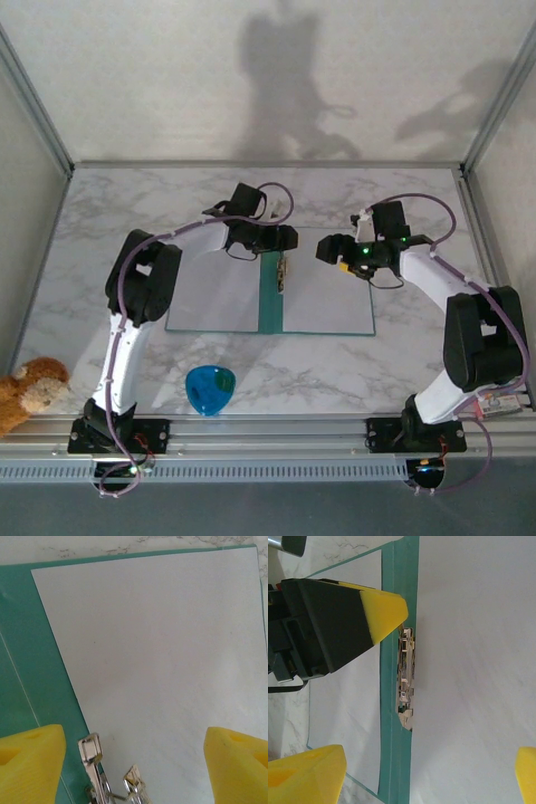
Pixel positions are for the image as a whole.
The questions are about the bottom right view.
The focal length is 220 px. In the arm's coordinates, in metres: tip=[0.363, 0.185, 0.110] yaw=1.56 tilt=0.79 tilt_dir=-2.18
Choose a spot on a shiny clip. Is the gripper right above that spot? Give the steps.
Shiny clip: at (405, 681)
Where the gripper would land: (511, 718)
Gap right in the picture ≈ -0.094 m
Gap up in the picture ≈ 0.025 m
Picture right, in the arm's axes = (cos(yaw), sin(yaw)) = (cos(1.56), sin(1.56)) = (0.011, 1.000)
Picture up, in the arm's axes = (-sin(yaw), cos(yaw)) = (-1.000, 0.011)
Move = gap right × picture right + gap up × picture up = -0.094 × (0.011, 1.000) + 0.025 × (-1.000, 0.011) = (-0.026, -0.094) m
Target = tip + move = (0.363, 0.185) + (-0.026, -0.094) = (0.337, 0.091) m
Length of the move = √((-0.026)² + (-0.094)²) = 0.098 m
Lined up (within 0.02 m)? 0.098 ≥ 0.02, so no
